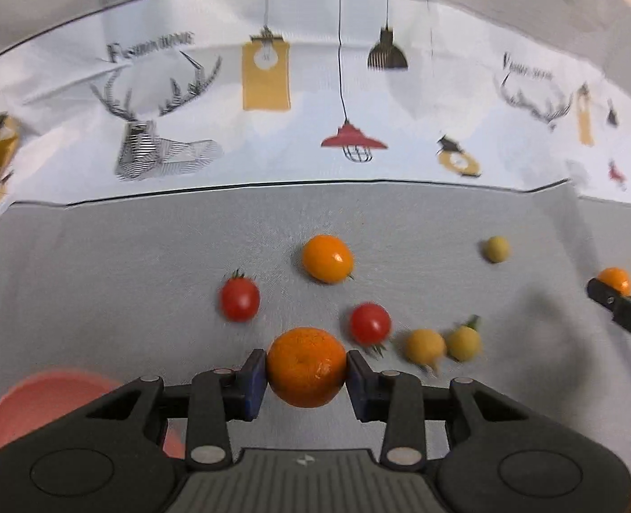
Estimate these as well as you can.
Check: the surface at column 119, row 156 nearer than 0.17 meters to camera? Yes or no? no
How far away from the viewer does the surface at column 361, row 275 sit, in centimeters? Looks like 28.2 centimeters.
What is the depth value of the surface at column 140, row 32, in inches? Around 12.1 inches.
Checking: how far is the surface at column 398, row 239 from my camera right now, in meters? Estimated at 0.308 meters.
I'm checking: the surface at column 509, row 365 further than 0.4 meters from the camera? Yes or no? no
